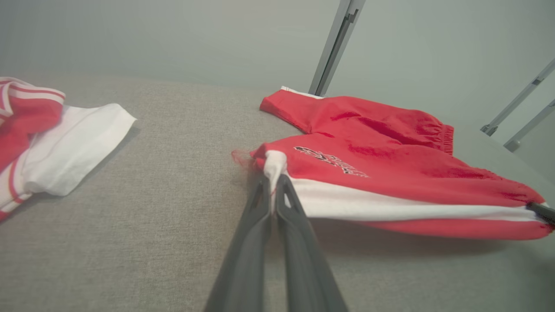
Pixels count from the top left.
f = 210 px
**Quick one: depth of the spot at pixel [295, 106] in centimetres? A rough figure will do. Format: JSON**
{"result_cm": 32}

**Which one is closer to the lens, the spot at pixel [38, 99] or the spot at pixel [297, 200], in this image? Format: JSON**
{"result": "spot at pixel [297, 200]"}

**How far is the spot at pixel [429, 106] from me, looking through this camera in centimetres? A rough figure will do. Format: JSON**
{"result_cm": 87}

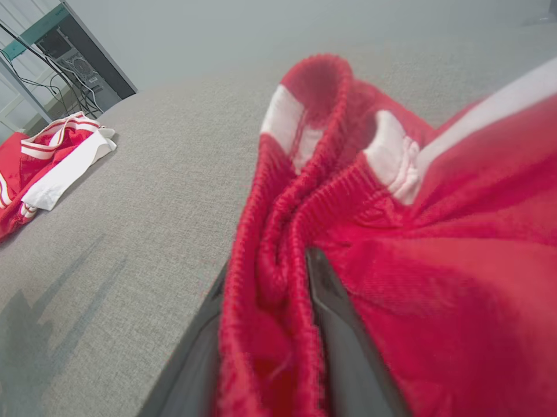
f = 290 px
**Quick one: depth of the spot at pixel [39, 340] in centimetres? A rough figure will do. Format: JSON**
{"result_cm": 18}

**Which one is closer to the lens, the spot at pixel [62, 387] or the spot at pixel [78, 315], in this image? Format: JSON**
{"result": "spot at pixel [62, 387]"}

**How far is the spot at pixel [259, 109] from me, looking through this camera in centimetres? A rough figure will do. Format: JSON**
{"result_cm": 27}

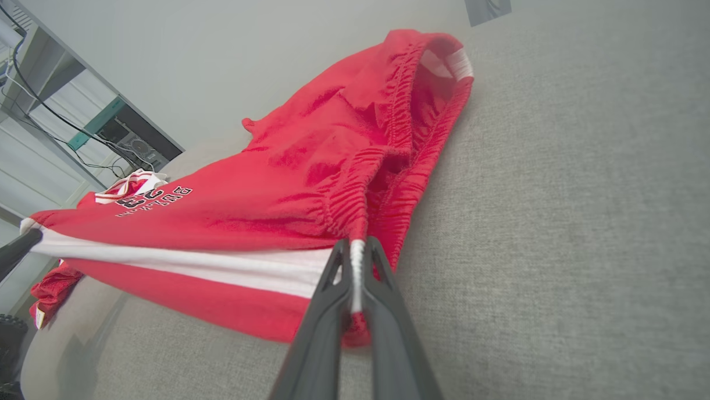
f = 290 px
**Quick one: depth of the spot at pixel [580, 89] in centimetres? A rough figure will do. Format: JSON**
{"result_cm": 17}

**Which one is closer to the lens, the spot at pixel [232, 97] or the spot at pixel [422, 319], in this image? Format: JSON**
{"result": "spot at pixel [422, 319]"}

**How far is the spot at pixel [370, 94] from me, looking through this camera in centimetres? A rough figure will do. Format: JSON**
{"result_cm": 18}

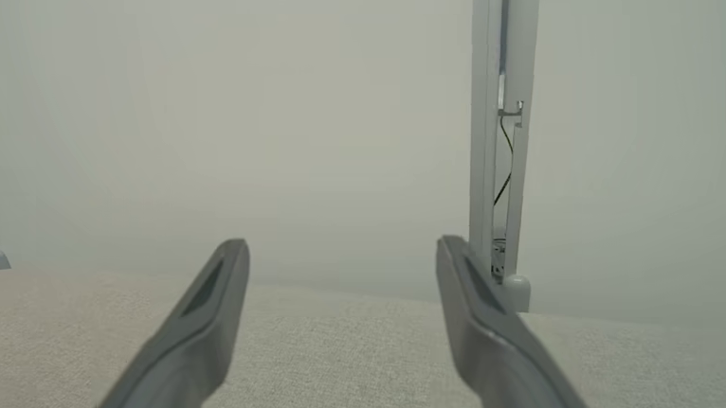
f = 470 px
**Quick one: depth of the spot at pixel [331, 126] in centimetres? A rough figure will do. Format: JSON**
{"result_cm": 67}

**Which one is closer to the lens, the spot at pixel [677, 117] or the spot at pixel [267, 295], in this image? Format: JSON**
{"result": "spot at pixel [267, 295]"}

**How far is the spot at pixel [213, 292] from me, looking through this camera in centimetres? A rough figure will do. Format: JSON**
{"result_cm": 9}

